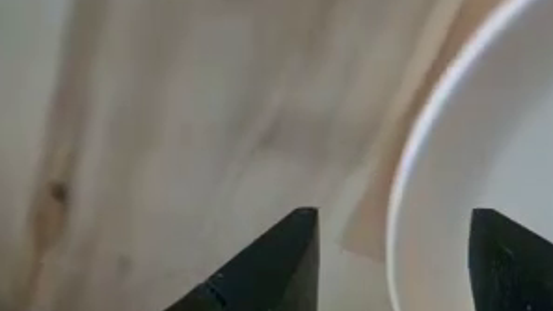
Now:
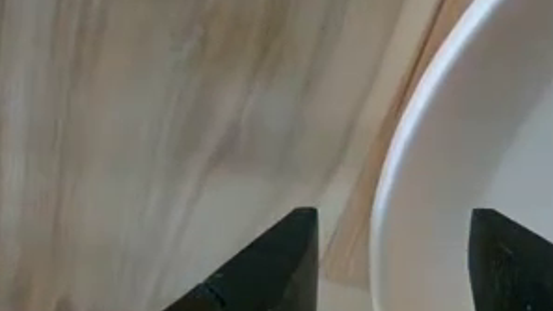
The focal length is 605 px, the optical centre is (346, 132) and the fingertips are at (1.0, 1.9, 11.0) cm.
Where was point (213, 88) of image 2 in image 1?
[265, 82]
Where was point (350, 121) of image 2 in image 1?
[378, 115]
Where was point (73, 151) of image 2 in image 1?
[145, 132]
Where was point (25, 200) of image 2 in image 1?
[101, 171]
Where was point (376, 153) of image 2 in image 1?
[396, 144]
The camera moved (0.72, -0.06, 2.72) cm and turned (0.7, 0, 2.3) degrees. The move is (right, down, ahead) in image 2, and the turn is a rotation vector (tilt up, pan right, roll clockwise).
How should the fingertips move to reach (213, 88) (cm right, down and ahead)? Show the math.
Same point in image 1: (265, 82)
Lens distortion: small
Corrected for the turn = (265, 82) rotated by (-0.7, 0, -2.3) degrees = (263, 93)
Shift in x = 263 - 213 = 50 px
Pixels from centre = 263 - 346 = -83 px
Depth = (focal length × move right - pixels from centre × move ahead) / shift = (605 × 0.72 - (-83) × 2.72) / 50 = (435.6 - (-225.76)) / 50 = 661.36 / 50 = 13.2 cm
Right of the camera = (x - centre x) × depth / focal length = (213 - 346) × 13.2 / 605 = -2.9 cm
Down from the camera = (y - centre y) × depth / focal length = (88 - 132) × 13.2 / 605 = -1.0 cm
From the fingertips = (right, down, depth) - fingertips = (-2.9, -1.0, 13.2) - (1.0, 1.9, 11.0) = (-3.9, -2.9, 2.2) cm
Between the fingers? no
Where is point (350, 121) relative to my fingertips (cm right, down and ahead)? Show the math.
Same point in image 1: (378, 115)
Lens distortion: small
Corrected for the turn = (378, 115) rotated by (-0.7, 0, -2.3) degrees = (377, 121)
Shift in x = 377 - 350 = 27 px
Pixels from centre = 377 - 346 = 31 px
Depth = (focal length × move right - pixels from centre × move ahead) / shift = (605 × 0.72 - 31 × 2.72) / 27 = (435.6 - 84.32) / 27 = 351.28 / 27 = 13.0 cm
Right of the camera = (x - centre x) × depth / focal length = (350 - 346) × 13.0 / 605 = 0.1 cm
Down from the camera = (y - centre y) × depth / focal length = (121 - 132) × 13.0 / 605 = -0.2 cm
From the fingertips = (right, down, depth) - fingertips = (0.1, -0.2, 13.0) - (1.0, 1.9, 11.0) = (-0.9, -2.1, 2.0) cm
Between the fingers? no
